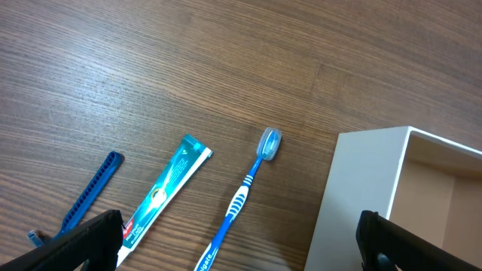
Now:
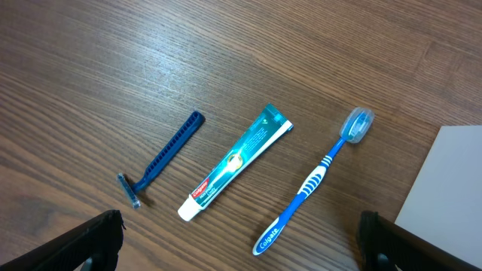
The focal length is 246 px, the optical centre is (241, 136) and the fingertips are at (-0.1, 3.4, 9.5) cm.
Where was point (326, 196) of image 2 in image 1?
[253, 213]
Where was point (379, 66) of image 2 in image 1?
[282, 88]
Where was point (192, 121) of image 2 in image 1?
[109, 162]
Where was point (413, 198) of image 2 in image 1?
[327, 200]
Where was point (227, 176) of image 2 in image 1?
[152, 212]
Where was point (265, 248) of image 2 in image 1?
out of view
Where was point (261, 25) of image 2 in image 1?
[170, 60]
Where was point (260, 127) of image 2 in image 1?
[181, 158]
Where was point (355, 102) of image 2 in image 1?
[266, 122]
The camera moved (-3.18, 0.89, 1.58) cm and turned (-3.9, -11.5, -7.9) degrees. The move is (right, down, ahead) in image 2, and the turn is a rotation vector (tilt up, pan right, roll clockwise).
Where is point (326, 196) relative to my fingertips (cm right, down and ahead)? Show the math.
In image 1: (253, 213)
Lens distortion: small
With the camera's turn undone = (253, 213) rotated by (3.9, 11.5, 7.9) degrees = (293, 201)
Disparity in x = 293 − 326 = -33 px
Pixels from centre = 293 − 241 = 52 px
Depth = (focal length × move right − pixels from centre × move ahead) / disparity = (246 × (-3.18) − 52 × 1.58) / (-33) = (-782.28 − 82.16) / (-33) = -864.44 / (-33) = 26.2 cm
Right of the camera ≈ 9.2 cm
Down from the camera ≈ 6.5 cm
From the fingertips = (right, down, depth) − fingertips = (9.2, 6.5, 26.2) − (-0.1, 3.4, 9.5) = (9.3, 3.1, 16.7) cm
Between the fingers? no
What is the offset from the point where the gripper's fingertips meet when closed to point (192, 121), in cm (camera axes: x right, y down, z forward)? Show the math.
In image 1: (109, 162)
Lens distortion: small
With the camera's turn undone = (109, 162) rotated by (3.9, 11.5, 7.9) degrees = (166, 130)
Disparity in x = 166 − 192 = -26 px
Pixels from centre = 166 − 241 = -75 px
Depth = (focal length × move right − pixels from centre × move ahead) / disparity = (246 × (-3.18) − (-75) × 1.58) / (-26) = (-782.28 − (-118.5)) / (-26) = -663.78 / (-26) = 25.5 cm
Right of the camera = (x − centre x) × depth / focal length = (192 − 241) × 25.5 / 246 = -5.1 cm
Down from the camera = (y − centre y) × depth / focal length = (121 − 136) × 25.5 / 246 = -1.6 cm
From the fingertips = (right, down, depth) − fingertips = (-5.1, -1.6, 25.5) − (-0.1, 3.4, 9.5) = (-5.0, -5.0, 16.0) cm
Between the fingers? no
